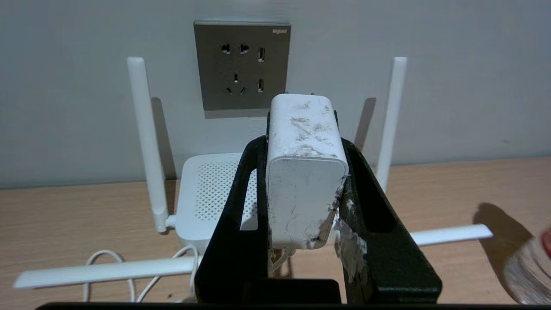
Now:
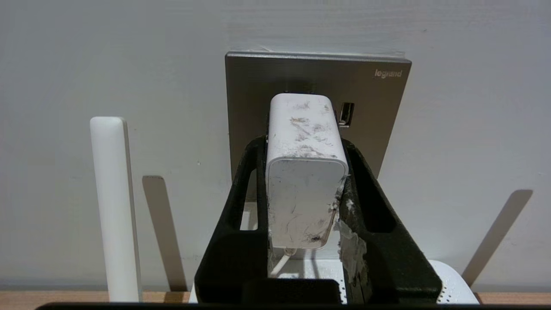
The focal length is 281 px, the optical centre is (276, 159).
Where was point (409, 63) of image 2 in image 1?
[289, 25]
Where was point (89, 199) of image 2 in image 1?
[113, 117]
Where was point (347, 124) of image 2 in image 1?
[262, 60]
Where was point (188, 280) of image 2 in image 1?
[179, 173]
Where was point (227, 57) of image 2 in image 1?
[195, 25]
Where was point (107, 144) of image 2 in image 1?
[137, 72]
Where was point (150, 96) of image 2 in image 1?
[149, 49]
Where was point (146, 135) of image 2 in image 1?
[148, 73]
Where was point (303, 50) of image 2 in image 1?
[234, 19]
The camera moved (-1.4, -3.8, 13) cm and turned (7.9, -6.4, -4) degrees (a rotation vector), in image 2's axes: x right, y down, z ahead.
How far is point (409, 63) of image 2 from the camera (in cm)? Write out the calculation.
Match in image 1: (289, 25)
Lens distortion: small
Corrected for the turn = (289, 25) rotated by (-7.9, 6.4, 4) degrees = (327, 71)
Parallax in x = 327 - 409 = -82 px
Pixels from centre = 327 - 276 = 51 px
Depth = (focal length · move right - pixels from centre · move ahead) / parallax = (281 · (-1.4) - 51 · 13) / (-82) = (-393.4 - 663) / (-82) = -1056.4 / (-82) = 12.9 cm
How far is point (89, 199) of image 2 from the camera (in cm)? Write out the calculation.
Match in image 1: (113, 117)
Lens distortion: small
Corrected for the turn = (113, 117) rotated by (-7.9, 6.4, 4) degrees = (156, 148)
Parallax in x = 156 - 89 = 67 px
Pixels from centre = 156 - 276 = -120 px
Depth = (focal length · move right - pixels from centre · move ahead) / parallax = (281 · (-1.4) - (-120) · 13) / 67 = (-393.4 - (-1560)) / 67 = 1166.6 / 67 = 17.4 cm
